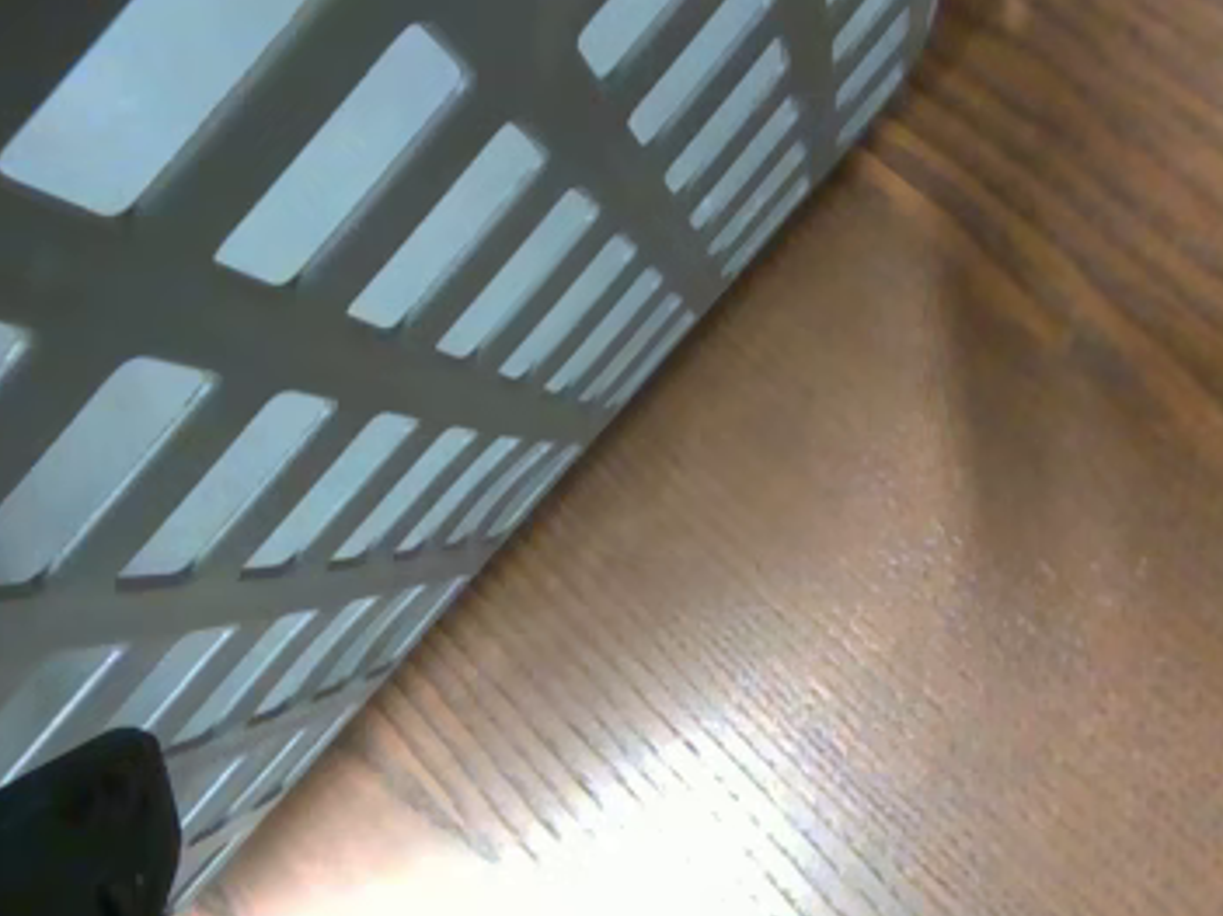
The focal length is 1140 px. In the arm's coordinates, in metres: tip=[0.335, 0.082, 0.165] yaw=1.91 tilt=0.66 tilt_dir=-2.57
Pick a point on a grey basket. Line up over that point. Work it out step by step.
Grey basket: pixel (162, 242)
Going straight down, the gripper lands at: (837, 679)
Gap right in the image ≈ -0.038 m
Gap up in the image ≈ 0.043 m
Image right, in the arm's axes = (cos(yaw), sin(yaw)) = (cos(1.91), sin(1.91)) = (-0.333, 0.943)
Image up, in the arm's axes = (-sin(yaw), cos(yaw)) = (-0.943, -0.333)
Move = gap right × image right + gap up × image up = -0.038 × (-0.333, 0.943) + 0.043 × (-0.943, -0.333) = (-0.028, -0.050) m
Target = tip + move = (0.335, 0.082) + (-0.028, -0.050) = (0.307, 0.032) m
Distance to move = √((-0.028)² + (-0.050)²) = 0.057 m
Lined up before moving (within 0.02 m)? 0.057 ≥ 0.02, so no
